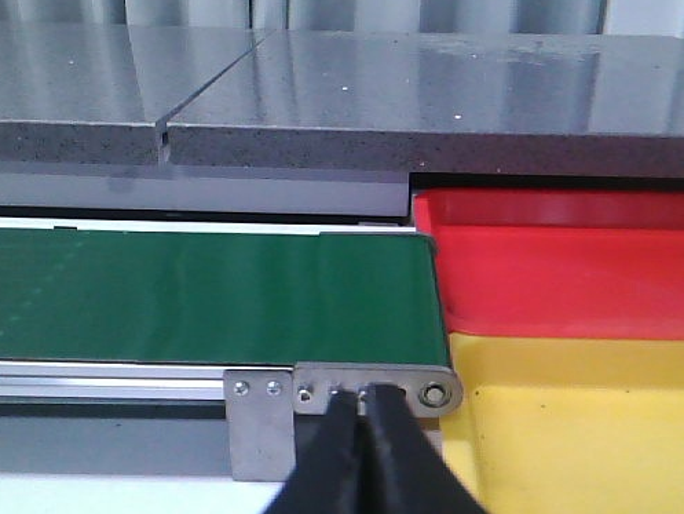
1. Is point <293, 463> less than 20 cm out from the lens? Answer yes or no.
no
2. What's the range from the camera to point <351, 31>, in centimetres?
124.3
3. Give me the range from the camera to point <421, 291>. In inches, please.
15.4
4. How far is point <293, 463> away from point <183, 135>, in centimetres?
35.7
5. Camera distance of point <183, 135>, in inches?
24.0
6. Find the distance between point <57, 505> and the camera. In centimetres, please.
34.0
